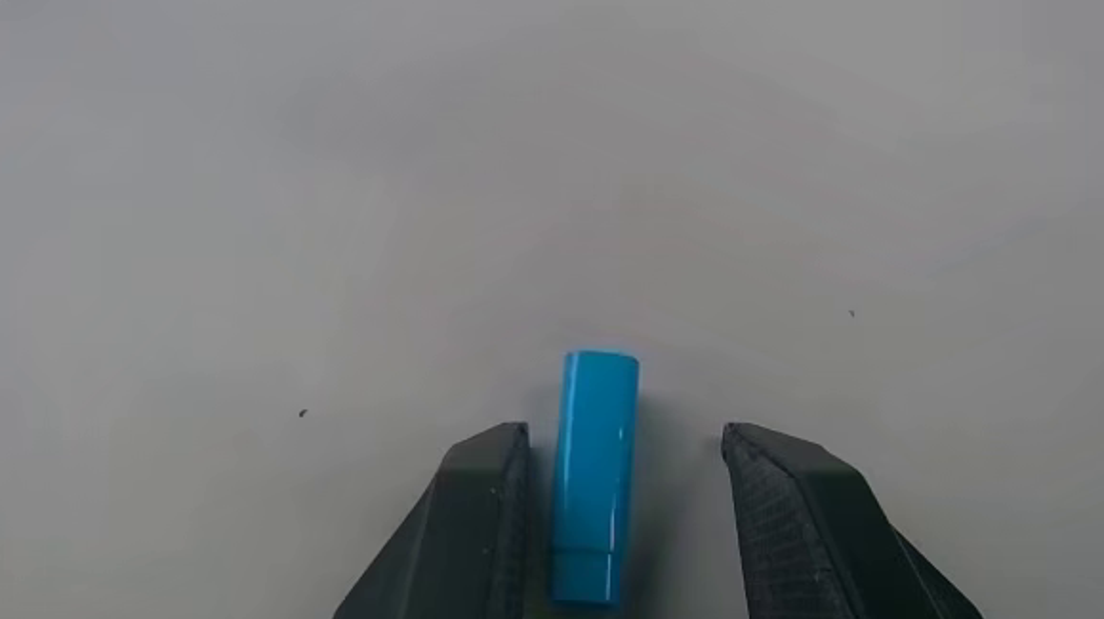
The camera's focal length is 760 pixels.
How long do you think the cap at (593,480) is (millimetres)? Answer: 31 mm
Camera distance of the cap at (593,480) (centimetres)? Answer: 9.1 cm
